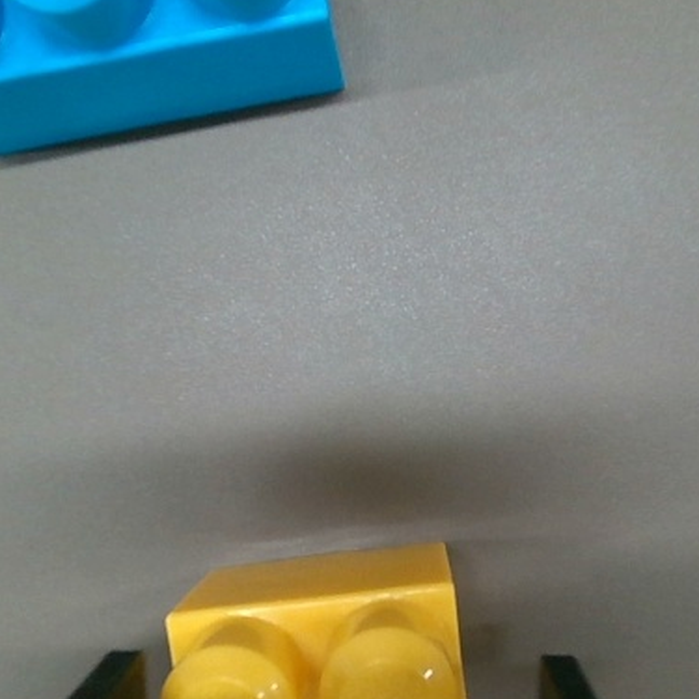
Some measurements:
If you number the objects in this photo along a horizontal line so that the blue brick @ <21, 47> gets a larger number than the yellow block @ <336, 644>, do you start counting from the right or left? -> right
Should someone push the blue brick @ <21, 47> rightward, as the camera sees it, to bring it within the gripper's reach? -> yes
